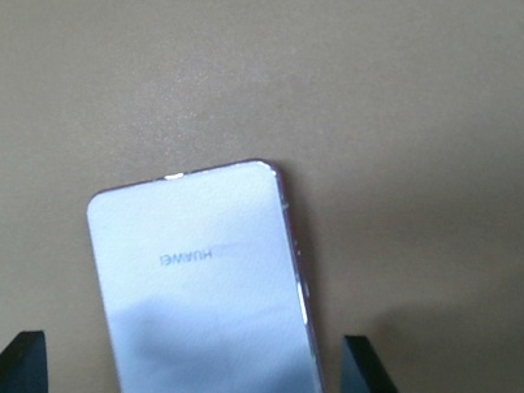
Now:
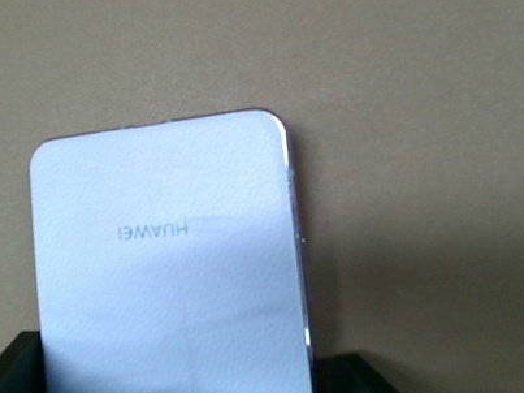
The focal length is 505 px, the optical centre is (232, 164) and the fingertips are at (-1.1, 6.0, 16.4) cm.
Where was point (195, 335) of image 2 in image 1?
[224, 331]
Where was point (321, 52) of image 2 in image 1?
[299, 101]
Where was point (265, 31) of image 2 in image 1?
[252, 86]
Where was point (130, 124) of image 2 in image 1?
[159, 174]
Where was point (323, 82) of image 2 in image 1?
[302, 124]
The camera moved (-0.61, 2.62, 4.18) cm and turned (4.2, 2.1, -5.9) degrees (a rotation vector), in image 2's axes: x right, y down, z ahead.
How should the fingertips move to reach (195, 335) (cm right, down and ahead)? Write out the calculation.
Match in image 1: (224, 331)
Lens distortion: small
With the camera's turn undone = (224, 331) rotated by (-4.2, -2.1, 5.9) degrees = (185, 371)
Parallax in y = 371 - 335 = 36 px
Pixels from centre = 371 - 164 = 207 px
Depth = (focal length * move down - pixels from centre * move ahead) / parallax = (505 * 2.62 - 207 * 4.18) / 36 = (1323.1 - 865.26) / 36 = 457.84 / 36 = 12.7 cm
Right of the camera = (x - centre x) * depth / focal length = (195 - 232) * 12.7 / 505 = -0.9 cm
Down from the camera = (y - centre y) * depth / focal length = (335 - 164) * 12.7 / 505 = 4.3 cm
Offset = (right, down, depth) - fingertips = (-0.9, 4.3, 12.7) - (-1.1, 6.0, 16.4) = (0.2, -1.7, -3.7) cm
Between the fingers? no
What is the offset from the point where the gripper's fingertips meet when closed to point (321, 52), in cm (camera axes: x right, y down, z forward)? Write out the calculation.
Match in image 1: (299, 101)
Lens distortion: small
With the camera's turn undone = (299, 101) rotated by (-4.2, -2.1, 5.9) degrees = (284, 145)
Parallax in y = 145 - 52 = 93 px
Pixels from centre = 145 - 164 = -19 px
Depth = (focal length * move down - pixels from centre * move ahead) / parallax = (505 * 2.62 - (-19) * 4.18) / 93 = (1323.1 - (-79.42)) / 93 = 1402.52 / 93 = 15.1 cm
Right of the camera = (x - centre x) * depth / focal length = (321 - 232) * 15.1 / 505 = 2.7 cm
Down from the camera = (y - centre y) * depth / focal length = (52 - 164) * 15.1 / 505 = -3.3 cm
Offset = (right, down, depth) - fingertips = (2.7, -3.3, 15.1) - (-1.1, 6.0, 16.4) = (3.8, -9.3, -1.3) cm
Between the fingers? no
